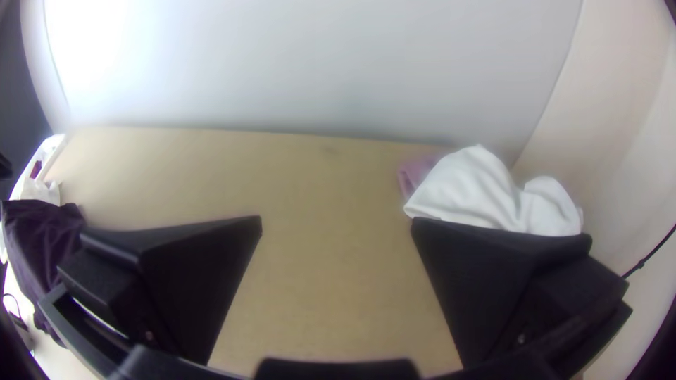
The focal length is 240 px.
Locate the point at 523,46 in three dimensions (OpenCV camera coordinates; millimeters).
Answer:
(450, -279, 409)

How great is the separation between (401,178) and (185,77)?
0.559 meters

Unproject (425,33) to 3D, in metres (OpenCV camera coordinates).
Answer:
(0.180, -0.266, 0.428)

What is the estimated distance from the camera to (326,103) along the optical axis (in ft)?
1.820

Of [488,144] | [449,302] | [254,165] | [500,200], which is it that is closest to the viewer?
[449,302]

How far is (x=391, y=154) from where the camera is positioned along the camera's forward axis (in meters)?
0.456

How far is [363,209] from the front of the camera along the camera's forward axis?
363 millimetres

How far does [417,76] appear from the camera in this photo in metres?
0.499

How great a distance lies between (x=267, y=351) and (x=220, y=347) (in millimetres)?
58

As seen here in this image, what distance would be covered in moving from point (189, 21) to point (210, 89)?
0.611ft

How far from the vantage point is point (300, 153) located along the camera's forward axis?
0.442 meters

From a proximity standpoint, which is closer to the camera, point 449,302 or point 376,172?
point 449,302

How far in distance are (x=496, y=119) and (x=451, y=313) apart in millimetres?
657

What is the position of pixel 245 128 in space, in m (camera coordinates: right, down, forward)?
(-0.248, -0.088, 0.607)

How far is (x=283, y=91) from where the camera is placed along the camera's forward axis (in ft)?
1.755

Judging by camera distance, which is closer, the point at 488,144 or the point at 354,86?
the point at 354,86

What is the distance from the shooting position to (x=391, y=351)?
21.4cm

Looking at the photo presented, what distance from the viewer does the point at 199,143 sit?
44.1 cm

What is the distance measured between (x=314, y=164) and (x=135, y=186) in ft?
1.187

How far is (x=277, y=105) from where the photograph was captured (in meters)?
0.560

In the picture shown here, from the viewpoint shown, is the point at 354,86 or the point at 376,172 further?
the point at 354,86

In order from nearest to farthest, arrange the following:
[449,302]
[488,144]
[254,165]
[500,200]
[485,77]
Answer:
[449,302], [500,200], [254,165], [485,77], [488,144]

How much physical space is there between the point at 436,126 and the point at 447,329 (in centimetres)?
48.7
